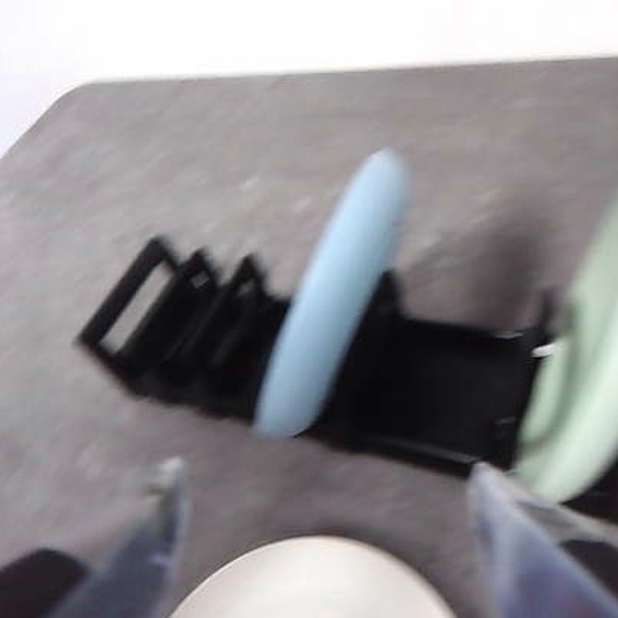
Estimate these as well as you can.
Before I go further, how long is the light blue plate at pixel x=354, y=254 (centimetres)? 17.7 centimetres
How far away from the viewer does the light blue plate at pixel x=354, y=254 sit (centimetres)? 34.6 centimetres
